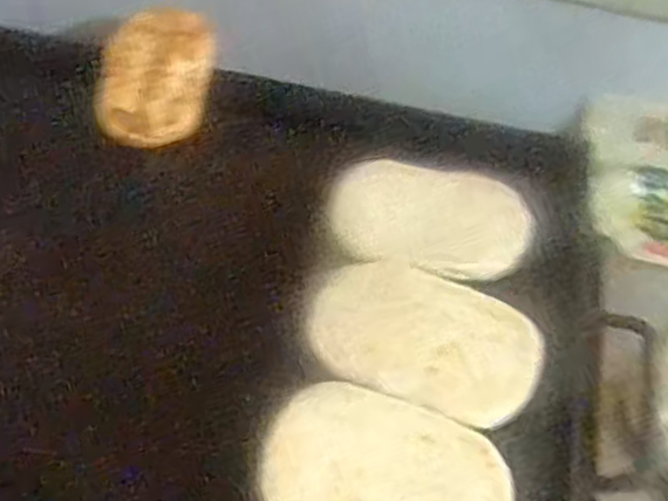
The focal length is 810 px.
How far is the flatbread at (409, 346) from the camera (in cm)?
60.7
